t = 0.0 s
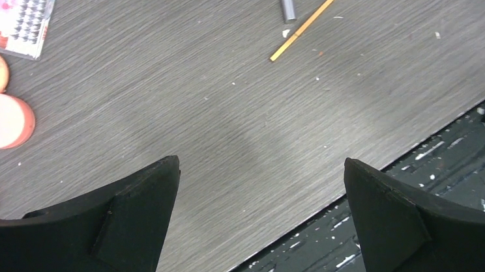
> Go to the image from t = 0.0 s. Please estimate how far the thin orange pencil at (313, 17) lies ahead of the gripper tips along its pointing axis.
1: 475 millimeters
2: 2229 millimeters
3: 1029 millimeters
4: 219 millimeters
4
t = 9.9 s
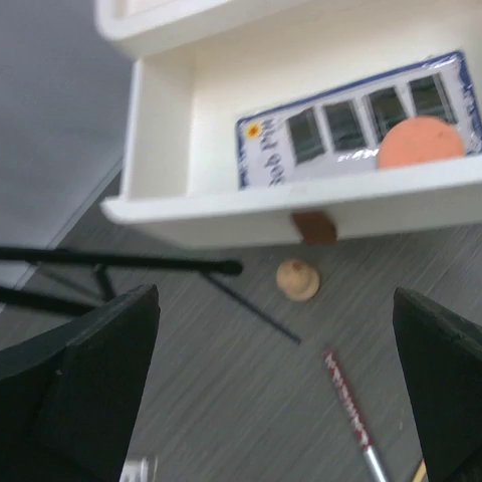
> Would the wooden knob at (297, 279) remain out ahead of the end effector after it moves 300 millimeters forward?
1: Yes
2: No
2
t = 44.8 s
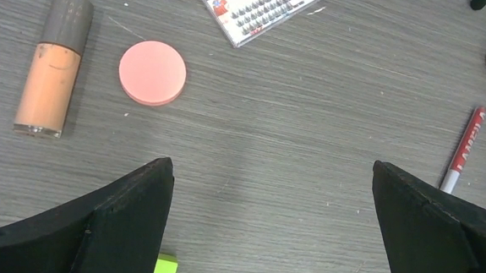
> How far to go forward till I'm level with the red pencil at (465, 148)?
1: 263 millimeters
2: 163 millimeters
2
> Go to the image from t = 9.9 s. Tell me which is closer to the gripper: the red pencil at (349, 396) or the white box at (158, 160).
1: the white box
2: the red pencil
1
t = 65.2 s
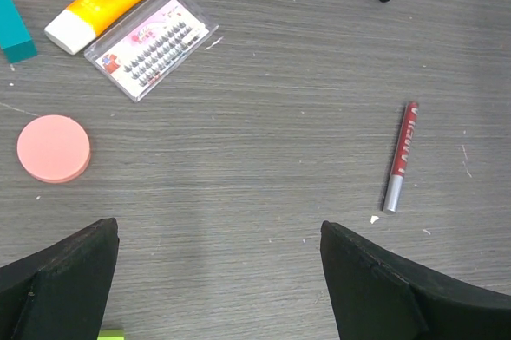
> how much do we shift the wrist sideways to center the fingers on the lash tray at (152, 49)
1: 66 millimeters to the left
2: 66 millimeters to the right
1
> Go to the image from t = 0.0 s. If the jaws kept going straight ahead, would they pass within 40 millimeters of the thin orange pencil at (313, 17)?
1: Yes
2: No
2
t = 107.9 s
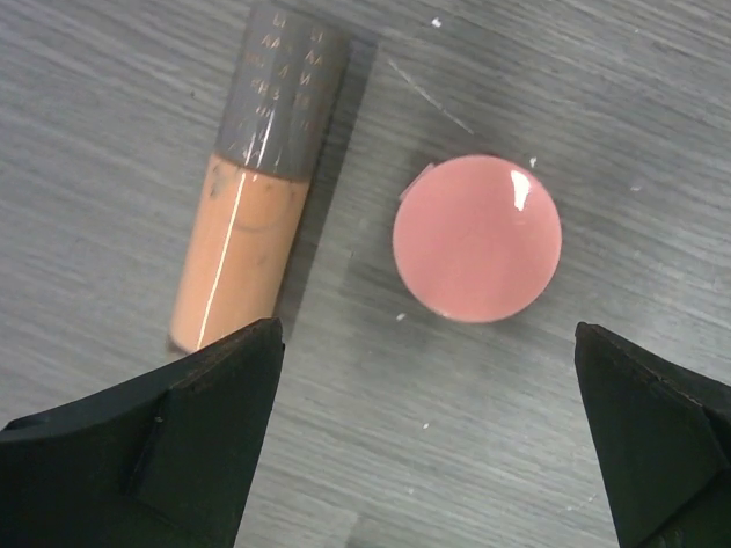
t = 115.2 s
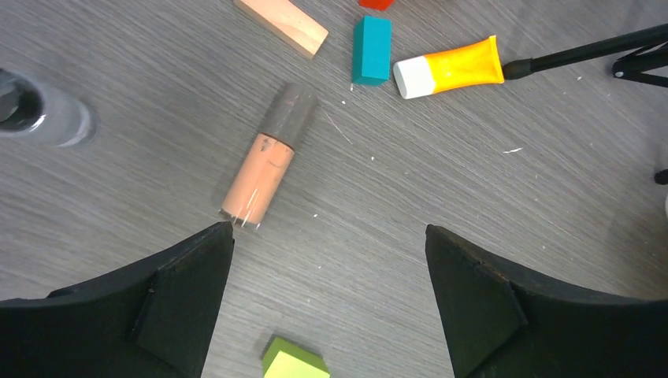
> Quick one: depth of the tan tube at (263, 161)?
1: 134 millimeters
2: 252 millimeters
2
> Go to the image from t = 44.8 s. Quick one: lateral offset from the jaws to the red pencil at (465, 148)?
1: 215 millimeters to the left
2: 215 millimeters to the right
2
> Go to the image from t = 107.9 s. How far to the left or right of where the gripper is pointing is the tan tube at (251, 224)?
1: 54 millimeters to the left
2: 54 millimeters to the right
1
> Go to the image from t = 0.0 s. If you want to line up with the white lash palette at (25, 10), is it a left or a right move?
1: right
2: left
2
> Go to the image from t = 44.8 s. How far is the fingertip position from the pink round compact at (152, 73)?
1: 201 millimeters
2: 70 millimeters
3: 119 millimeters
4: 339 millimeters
1
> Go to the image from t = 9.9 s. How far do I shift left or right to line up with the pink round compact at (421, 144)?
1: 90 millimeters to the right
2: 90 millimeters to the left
1
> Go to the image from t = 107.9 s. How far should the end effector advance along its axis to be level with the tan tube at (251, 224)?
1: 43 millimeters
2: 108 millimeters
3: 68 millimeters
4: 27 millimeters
4
